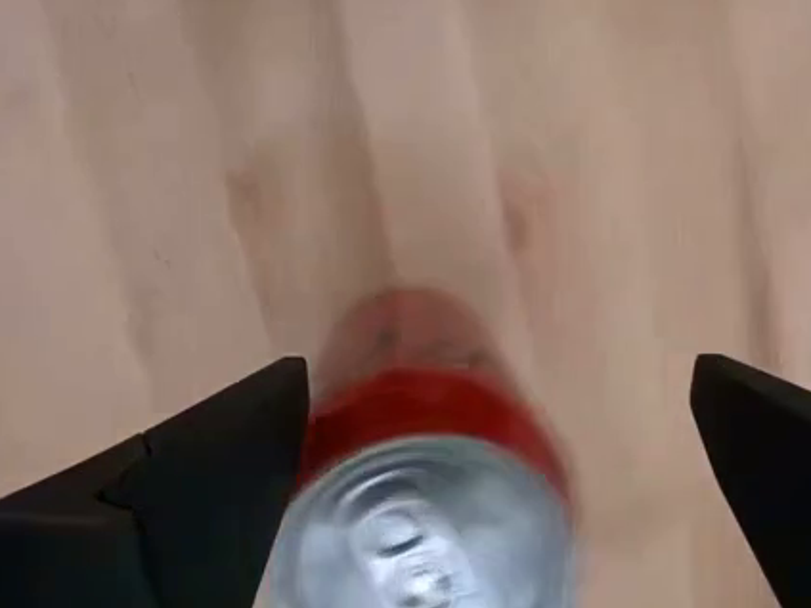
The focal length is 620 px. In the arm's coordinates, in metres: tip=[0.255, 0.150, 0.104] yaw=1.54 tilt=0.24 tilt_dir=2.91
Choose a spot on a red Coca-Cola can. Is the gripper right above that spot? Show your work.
Red Coca-Cola can: pixel (417, 480)
Spot straight below the gripper: (462, 283)
Offset right in the picture: about -0.016 m
Offset up in the picture: about -0.019 m
Picture right, in the arm's axes = (cos(yaw), sin(yaw)) = (cos(1.54), sin(1.54)) = (0.031, 1.000)
Picture up, in the arm's axes = (-sin(yaw), cos(yaw)) = (-1.000, 0.031)
Move = offset right * picture right + offset up * picture up = -0.016 * (0.031, 1.000) + (-0.019) * (-1.000, 0.031) = (0.019, -0.017) m
Target = tip + move = (0.255, 0.150) + (0.019, -0.017) = (0.274, 0.133) m
Length of the move = sqrt(0.019^2 + (-0.017)^2) = 0.025 m
Lined up (within 0.02 m)? 0.025 >= 0.02, so no
